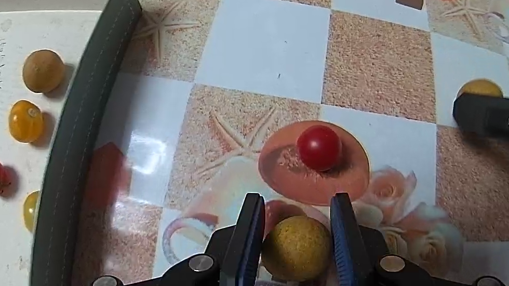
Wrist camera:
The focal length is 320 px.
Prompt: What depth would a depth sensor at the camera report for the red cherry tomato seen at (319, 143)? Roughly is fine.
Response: 14 centimeters.

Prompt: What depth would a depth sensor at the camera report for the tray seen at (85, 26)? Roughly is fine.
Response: 16 centimeters.

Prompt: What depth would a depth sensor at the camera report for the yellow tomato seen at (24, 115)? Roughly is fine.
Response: 12 centimeters.

